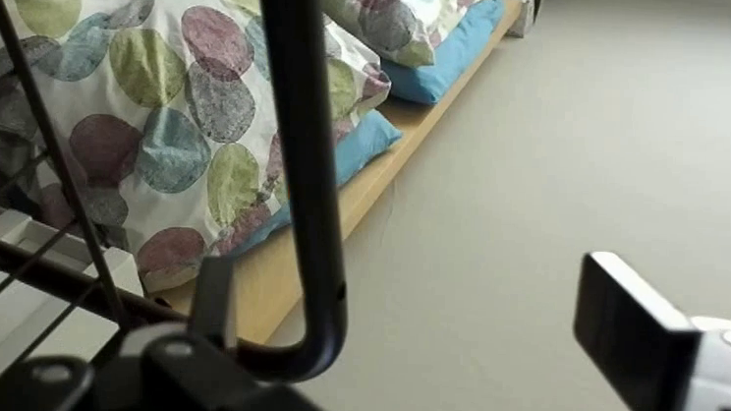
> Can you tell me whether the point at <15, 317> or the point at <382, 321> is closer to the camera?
The point at <15, 317> is nearer the lens.
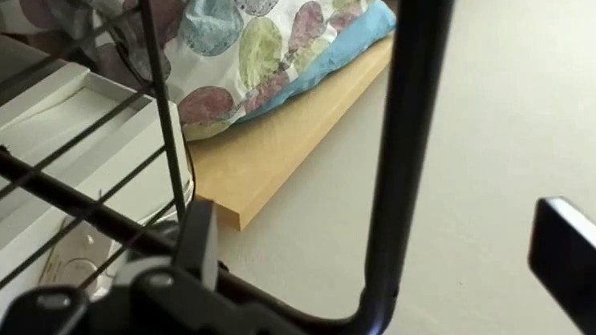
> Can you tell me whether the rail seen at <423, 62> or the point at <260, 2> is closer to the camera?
The rail seen at <423, 62> is nearer the lens.
